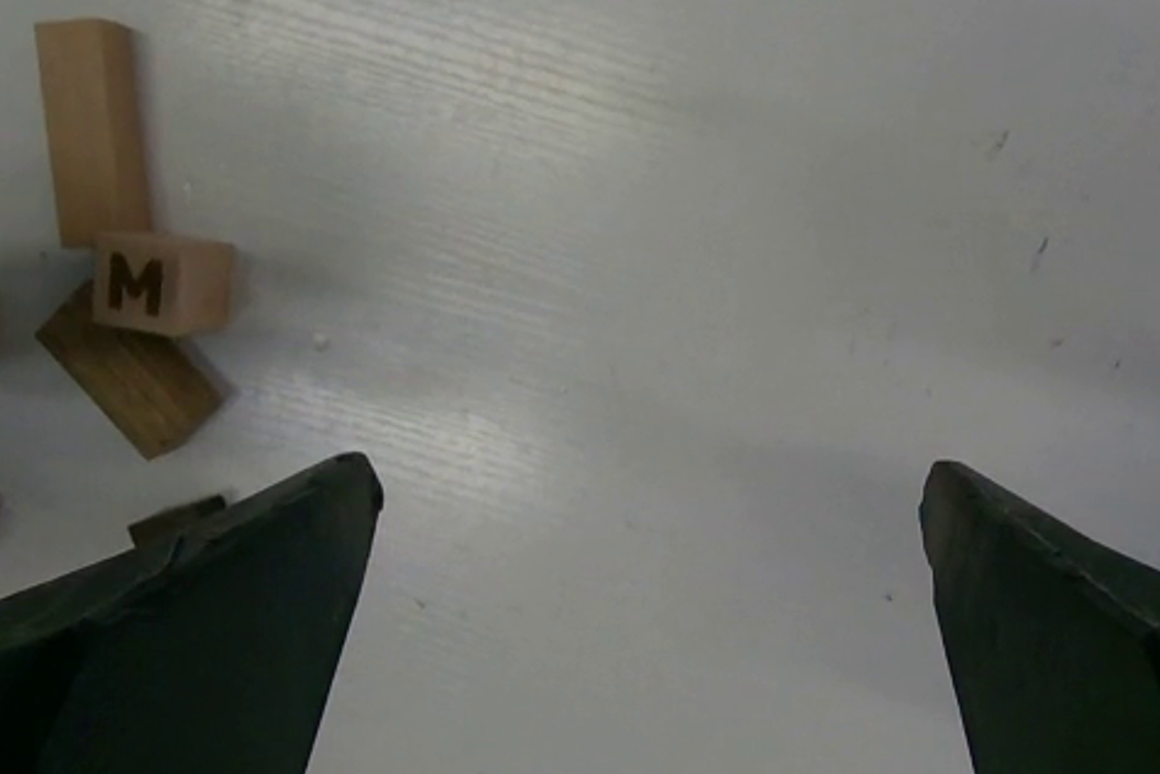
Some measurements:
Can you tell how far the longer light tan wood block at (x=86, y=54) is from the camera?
0.314m
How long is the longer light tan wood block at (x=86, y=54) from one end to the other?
0.069m
